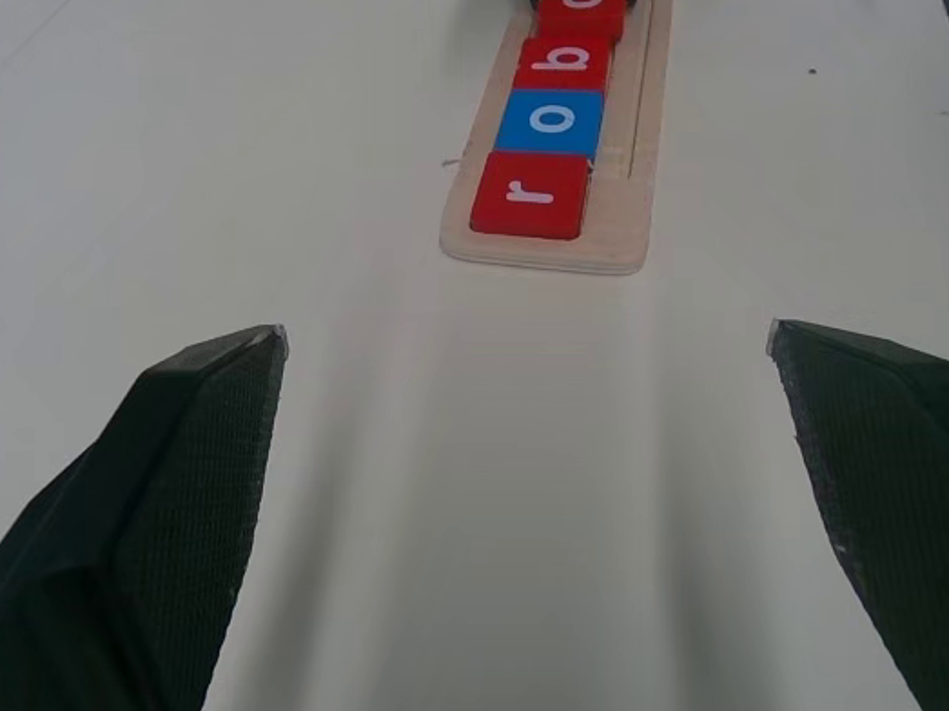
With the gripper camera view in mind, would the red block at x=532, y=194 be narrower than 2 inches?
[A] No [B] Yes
B

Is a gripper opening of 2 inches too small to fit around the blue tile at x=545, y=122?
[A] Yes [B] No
B

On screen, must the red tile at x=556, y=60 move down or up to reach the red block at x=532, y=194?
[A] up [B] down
B

